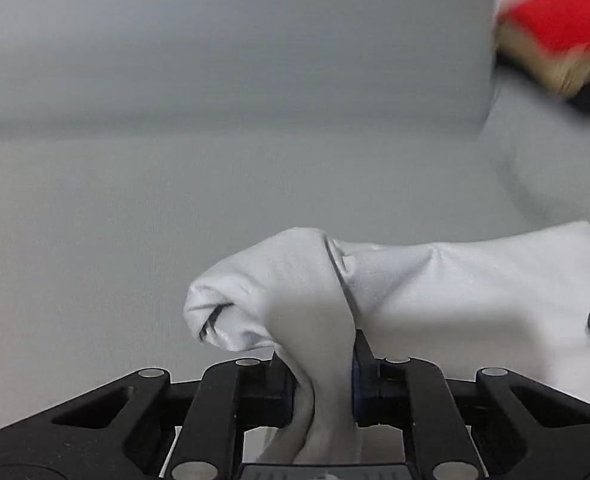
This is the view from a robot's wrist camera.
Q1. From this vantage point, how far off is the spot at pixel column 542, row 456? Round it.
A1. 6 cm

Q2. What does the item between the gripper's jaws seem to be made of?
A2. It seems to be made of soft fabric.

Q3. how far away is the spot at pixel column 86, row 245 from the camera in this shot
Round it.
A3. 35 cm

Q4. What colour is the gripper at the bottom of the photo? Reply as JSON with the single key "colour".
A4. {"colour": "black"}

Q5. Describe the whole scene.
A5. A black gripper at the bottom of the view is holding a bunched-up piece of white cloth, which spreads off to the right. Behind it is a plain, blurry grey surface. In the top right corner there is an out-of-focus patch of red, tan and black.

